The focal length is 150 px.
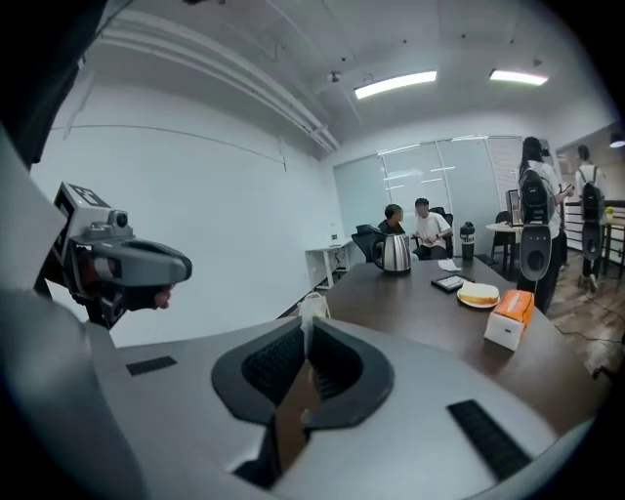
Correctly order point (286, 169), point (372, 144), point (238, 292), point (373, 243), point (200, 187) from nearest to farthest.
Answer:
point (373, 243), point (200, 187), point (238, 292), point (286, 169), point (372, 144)

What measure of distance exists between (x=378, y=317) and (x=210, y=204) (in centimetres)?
149.7

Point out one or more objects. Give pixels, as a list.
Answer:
- tea bag (311,311)

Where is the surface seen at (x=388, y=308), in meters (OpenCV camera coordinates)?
(0.272, 0.217, 0.460)

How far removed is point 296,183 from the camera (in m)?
2.331

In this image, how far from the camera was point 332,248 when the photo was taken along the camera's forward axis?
2138 millimetres

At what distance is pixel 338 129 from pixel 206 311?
396.9 centimetres

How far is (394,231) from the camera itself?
187.0cm

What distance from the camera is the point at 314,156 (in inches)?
118.19

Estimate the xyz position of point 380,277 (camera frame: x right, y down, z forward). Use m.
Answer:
(0.367, 0.167, 0.723)

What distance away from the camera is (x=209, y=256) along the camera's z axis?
1.157m

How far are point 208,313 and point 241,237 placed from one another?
2.623ft

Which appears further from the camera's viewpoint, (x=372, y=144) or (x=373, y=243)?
(x=372, y=144)

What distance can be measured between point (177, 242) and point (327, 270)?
2.004m

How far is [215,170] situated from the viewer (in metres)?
1.217

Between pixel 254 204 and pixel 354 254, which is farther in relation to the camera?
pixel 354 254

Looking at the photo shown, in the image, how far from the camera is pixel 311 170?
279.1 centimetres

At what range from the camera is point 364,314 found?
0.457 meters
